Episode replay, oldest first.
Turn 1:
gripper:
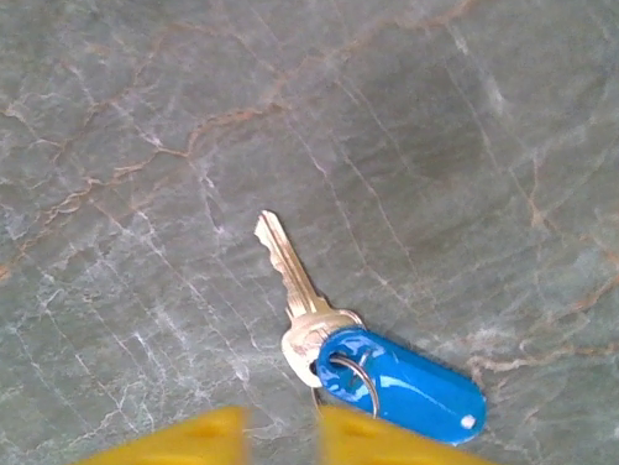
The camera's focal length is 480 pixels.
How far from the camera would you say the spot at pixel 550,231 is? Around 12.0 cm.
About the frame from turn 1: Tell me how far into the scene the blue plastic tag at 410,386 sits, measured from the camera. Around 13.3 cm.
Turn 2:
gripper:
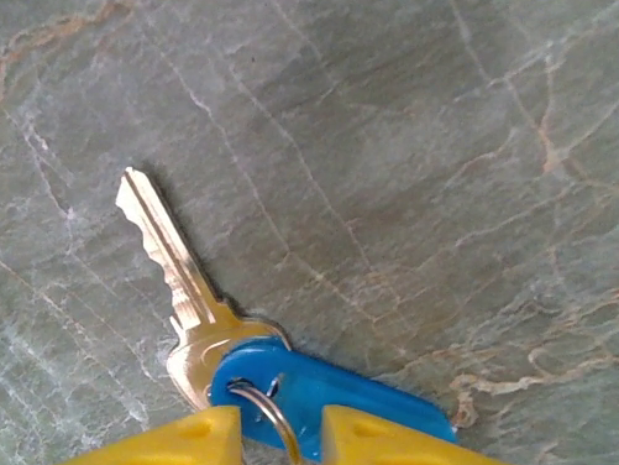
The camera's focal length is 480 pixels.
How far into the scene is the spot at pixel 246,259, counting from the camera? Around 8.6 cm.
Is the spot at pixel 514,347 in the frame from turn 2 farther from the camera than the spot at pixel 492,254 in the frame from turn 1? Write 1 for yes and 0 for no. 0
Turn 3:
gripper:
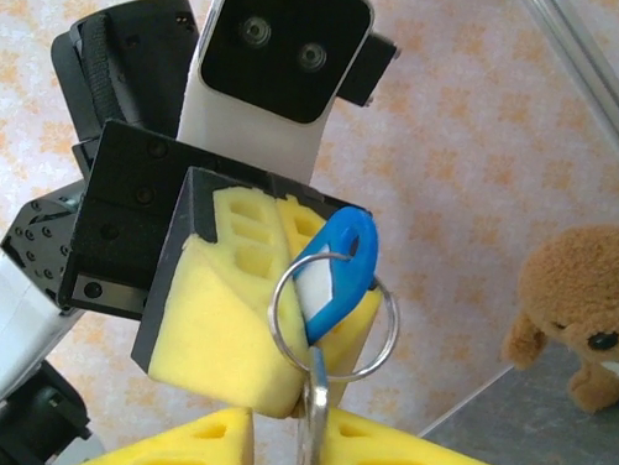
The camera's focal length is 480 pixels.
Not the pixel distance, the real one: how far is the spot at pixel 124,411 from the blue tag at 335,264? Around 72.7 cm.
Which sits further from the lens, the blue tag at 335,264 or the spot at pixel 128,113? The spot at pixel 128,113.
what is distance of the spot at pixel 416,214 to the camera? Around 74.9 cm.
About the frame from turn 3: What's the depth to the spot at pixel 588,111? Around 77.0 cm.
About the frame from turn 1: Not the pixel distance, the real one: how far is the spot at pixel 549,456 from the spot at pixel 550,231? Around 6.4 cm.
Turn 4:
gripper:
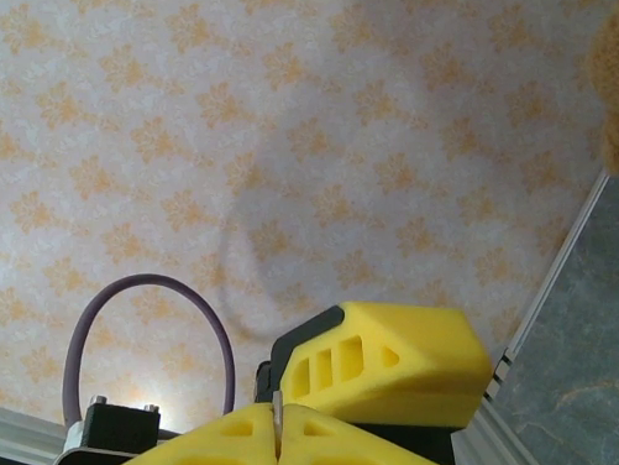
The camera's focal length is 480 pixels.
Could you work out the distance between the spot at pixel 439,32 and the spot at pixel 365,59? Around 9.6 cm.
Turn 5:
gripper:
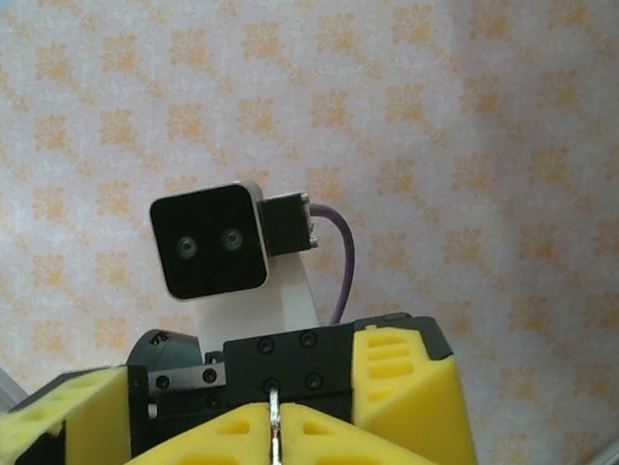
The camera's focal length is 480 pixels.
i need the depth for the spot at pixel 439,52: Around 61.7 cm.
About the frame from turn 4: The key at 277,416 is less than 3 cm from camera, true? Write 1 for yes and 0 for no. 0
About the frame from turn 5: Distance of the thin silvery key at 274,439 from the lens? Around 7.5 cm.
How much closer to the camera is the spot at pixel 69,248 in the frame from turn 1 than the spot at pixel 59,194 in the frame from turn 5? 49.6 cm.
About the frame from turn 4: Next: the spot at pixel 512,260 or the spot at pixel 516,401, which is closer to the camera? The spot at pixel 516,401.
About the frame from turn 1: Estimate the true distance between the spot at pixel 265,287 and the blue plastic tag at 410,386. Around 4.9 cm.
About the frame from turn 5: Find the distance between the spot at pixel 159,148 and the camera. Around 63.6 cm.
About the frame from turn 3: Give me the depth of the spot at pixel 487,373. Around 78.0 cm.
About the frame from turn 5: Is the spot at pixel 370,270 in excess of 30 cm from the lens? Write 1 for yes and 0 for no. 1
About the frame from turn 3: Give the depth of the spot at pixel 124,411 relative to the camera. Around 70.8 cm.
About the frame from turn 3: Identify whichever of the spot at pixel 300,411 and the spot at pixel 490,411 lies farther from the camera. The spot at pixel 490,411.
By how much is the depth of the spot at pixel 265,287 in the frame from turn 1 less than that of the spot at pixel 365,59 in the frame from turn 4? 47.4 cm.
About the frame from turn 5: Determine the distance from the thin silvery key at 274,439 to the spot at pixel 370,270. Around 57.2 cm.
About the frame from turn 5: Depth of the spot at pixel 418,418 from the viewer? Around 10.4 cm.
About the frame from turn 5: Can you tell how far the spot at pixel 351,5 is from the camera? Around 61.4 cm.
